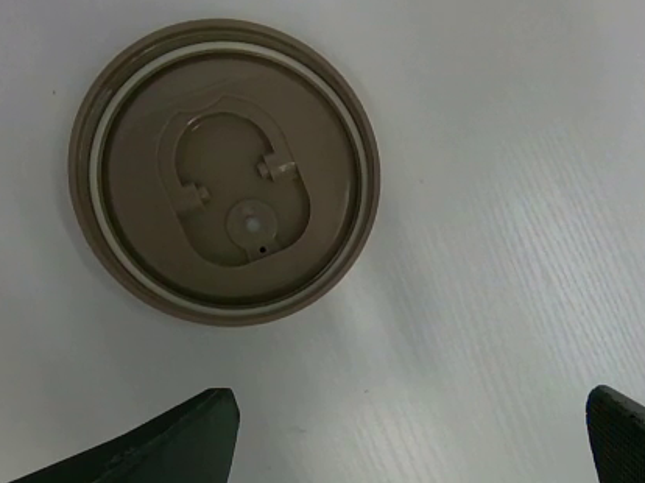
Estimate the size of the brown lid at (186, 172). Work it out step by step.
Physical size: about 11.8 cm
Edge pixels: (70, 172), (377, 172)
Size in the image = 377 - 70 = 307 px
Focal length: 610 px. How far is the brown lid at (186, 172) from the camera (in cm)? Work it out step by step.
Distance from the camera = focal length * physical size / size in the image = 610 * 11.8 / 307 = 23.4 cm
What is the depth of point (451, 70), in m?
0.26
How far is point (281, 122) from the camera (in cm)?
24.2
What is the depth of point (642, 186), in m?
0.28
